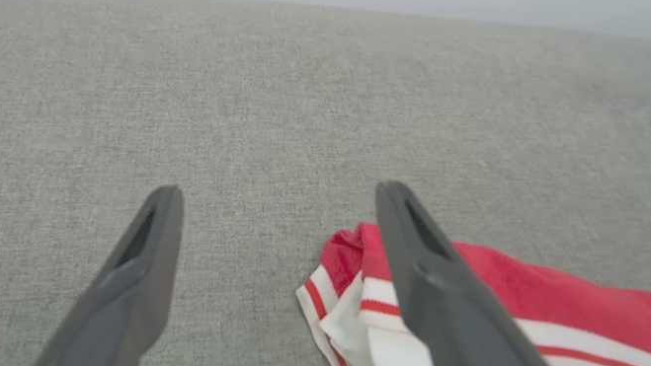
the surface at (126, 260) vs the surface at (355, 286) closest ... The surface at (126, 260).
